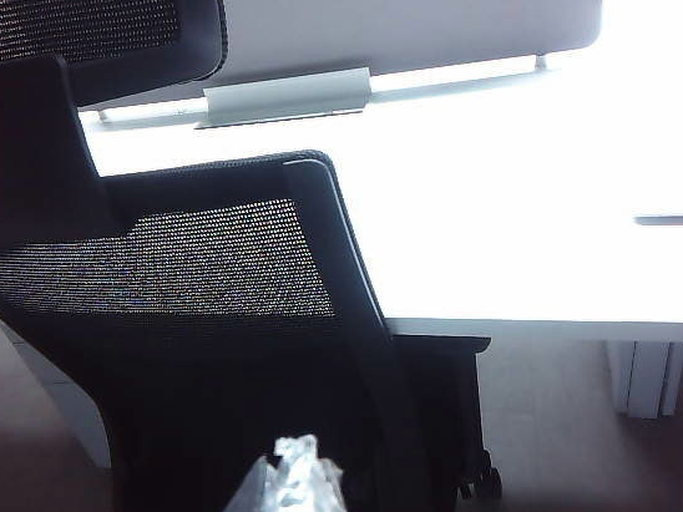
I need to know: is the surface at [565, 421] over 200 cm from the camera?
No.
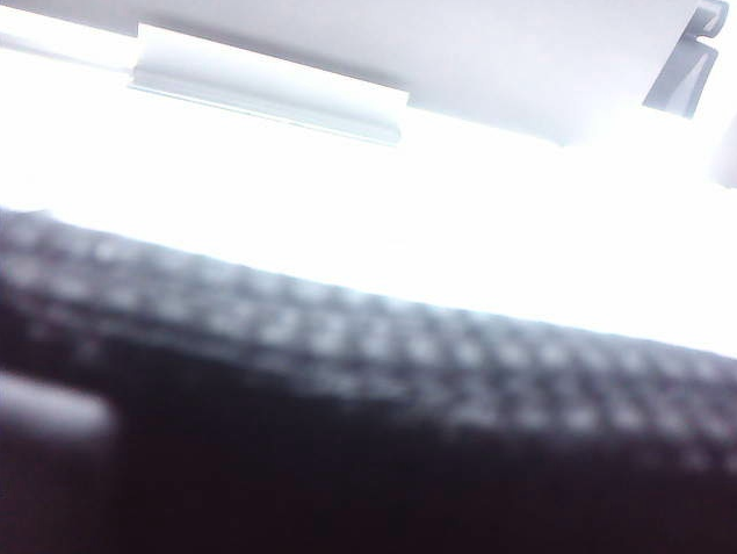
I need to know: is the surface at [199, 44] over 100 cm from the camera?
No.
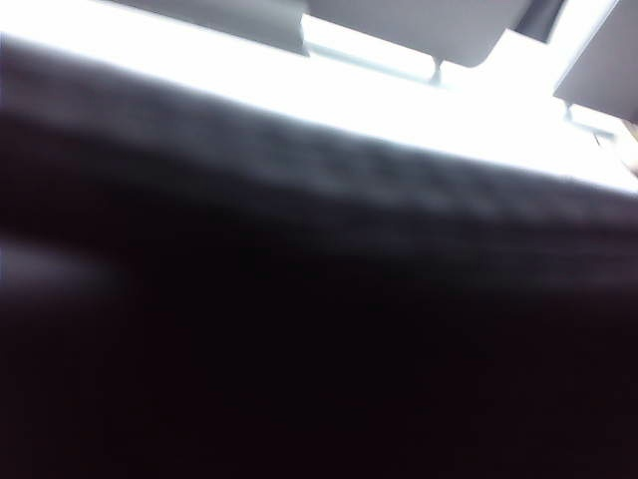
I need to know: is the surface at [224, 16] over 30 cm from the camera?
Yes.
